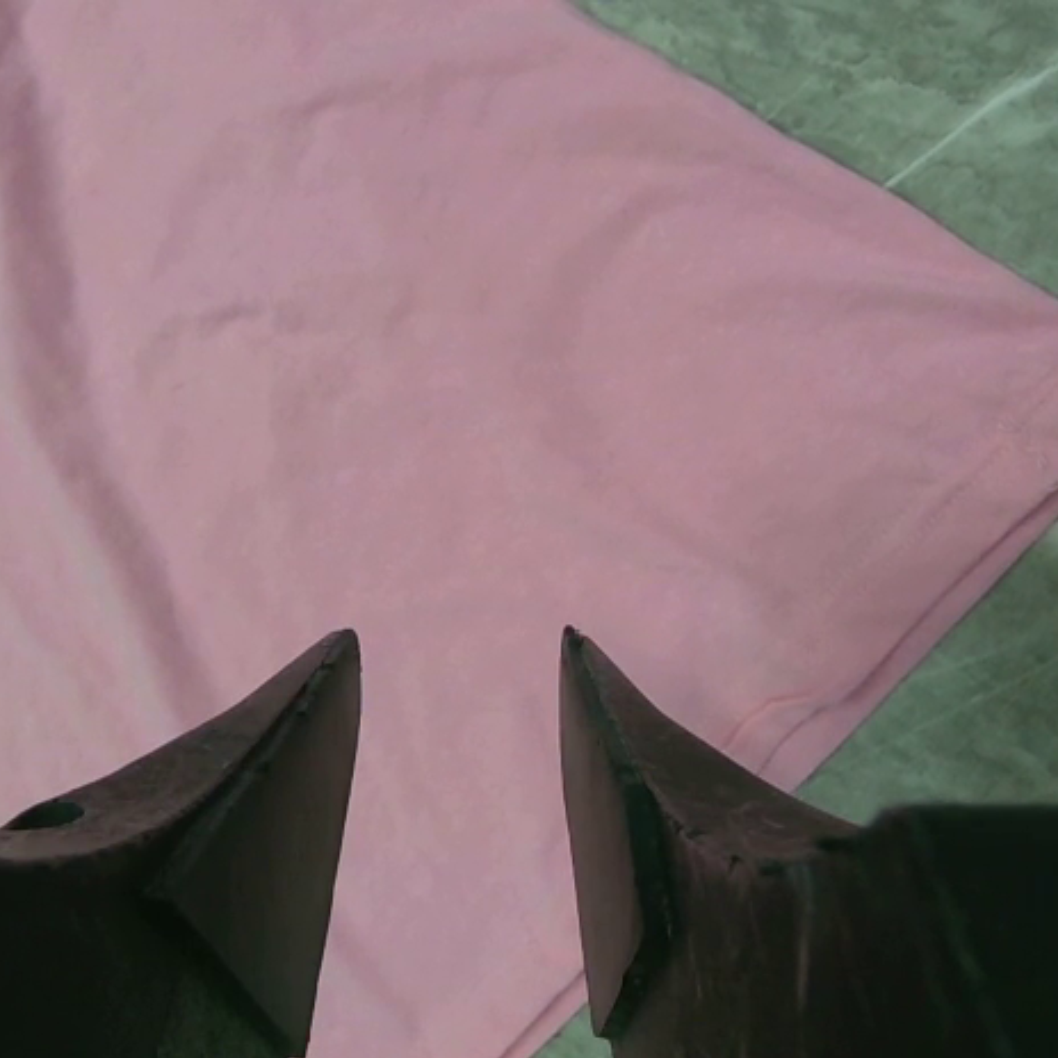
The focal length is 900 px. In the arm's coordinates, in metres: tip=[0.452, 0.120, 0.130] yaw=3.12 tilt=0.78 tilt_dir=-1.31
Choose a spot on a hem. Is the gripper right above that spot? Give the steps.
Hem: pixel (1040, 489)
Spot straight below the gripper: (581, 557)
Offset right in the image: about 0.116 m
Offset up in the image: about 0.022 m
Image right, in the arm's axes = (cos(yaw), sin(yaw)) = (cos(3.12), sin(3.12)) = (-1.000, 0.022)
Image up, in the arm's axes = (-sin(yaw), cos(yaw)) = (-0.022, -1.000)
Move = offset right * image right + offset up * image up = 0.116 * (-1.000, 0.022) + 0.022 * (-0.022, -1.000) = (-0.116, -0.019) m
Goal = tip + move = (0.452, 0.120) + (-0.116, -0.019) = (0.336, 0.101) m
Length of the move = sqrt((-0.116)^2 + (-0.019)^2) = 0.118 m
Lined up (within 0.02 m)? 0.118 >= 0.02, so no
